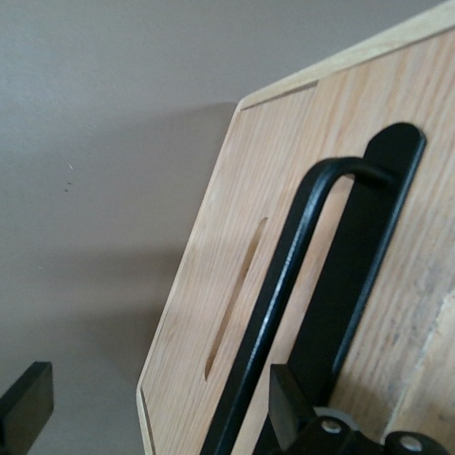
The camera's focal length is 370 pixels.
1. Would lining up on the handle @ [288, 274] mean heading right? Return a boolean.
True
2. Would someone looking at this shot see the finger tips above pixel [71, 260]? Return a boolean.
False.
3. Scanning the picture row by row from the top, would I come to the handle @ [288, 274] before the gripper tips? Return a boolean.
True.
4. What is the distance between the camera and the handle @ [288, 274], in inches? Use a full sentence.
Looking through the camera, the handle @ [288, 274] is about 5.3 inches away.
